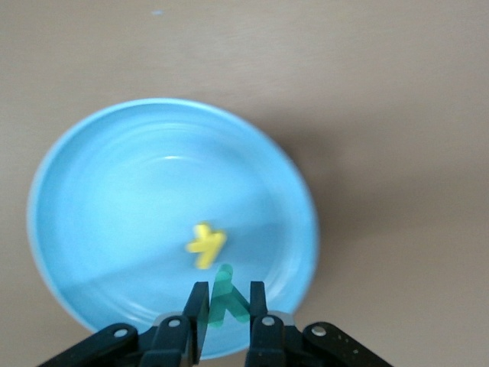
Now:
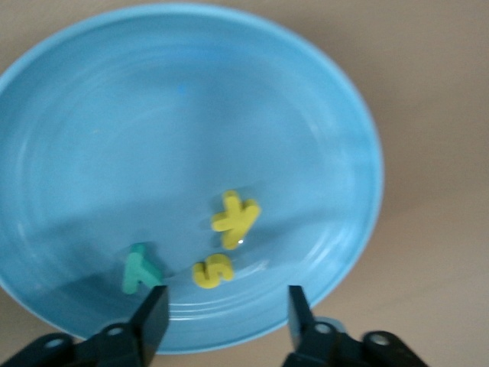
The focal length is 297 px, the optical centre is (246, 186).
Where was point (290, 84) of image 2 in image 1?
[236, 143]
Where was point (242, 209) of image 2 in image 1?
[211, 234]
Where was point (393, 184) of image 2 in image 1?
[348, 227]
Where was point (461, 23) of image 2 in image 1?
[379, 98]
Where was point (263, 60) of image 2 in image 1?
[214, 128]
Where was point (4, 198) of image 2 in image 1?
[53, 213]
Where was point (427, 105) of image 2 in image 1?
[365, 159]
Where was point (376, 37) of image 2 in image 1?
[308, 110]
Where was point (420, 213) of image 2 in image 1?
[383, 257]
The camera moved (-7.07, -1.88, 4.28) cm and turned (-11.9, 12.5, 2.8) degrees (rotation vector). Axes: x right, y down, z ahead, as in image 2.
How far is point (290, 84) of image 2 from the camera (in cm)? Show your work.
In image 1: (236, 143)
Lens distortion: small
Corrected for the turn = (236, 143) rotated by (11.9, -12.5, -2.8) degrees = (163, 76)
Disparity in x = 163 - 290 = -127 px
Pixels from centre = 163 - 246 = -83 px
Depth = (focal length * move right - pixels from centre * move ahead) / disparity = (297 * (-7.07) - (-83) * 4.28) / (-127) = (-2099.79 - (-355.24)) / (-127) = -1744.55 / (-127) = 13.7 cm
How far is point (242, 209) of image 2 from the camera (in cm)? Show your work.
In image 1: (211, 234)
Lens distortion: small
Corrected for the turn = (211, 234) rotated by (11.9, -12.5, -2.8) degrees = (144, 176)
Disparity in x = 144 - 242 = -98 px
Pixels from centre = 144 - 246 = -102 px
Depth = (focal length * move right - pixels from centre * move ahead) / disparity = (297 * (-7.07) - (-102) * 4.28) / (-98) = (-2099.79 - (-436.56)) / (-98) = -1663.23 / (-98) = 17.0 cm
